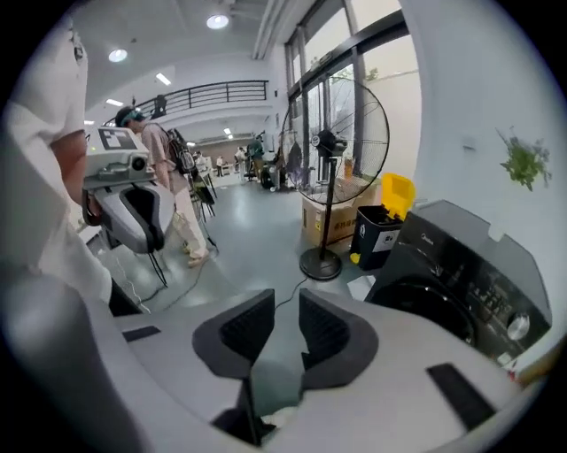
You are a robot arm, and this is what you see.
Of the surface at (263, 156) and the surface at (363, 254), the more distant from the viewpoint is the surface at (263, 156).
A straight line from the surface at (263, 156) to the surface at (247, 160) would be 2.9 feet long.
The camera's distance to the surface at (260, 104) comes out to 11.0 feet.
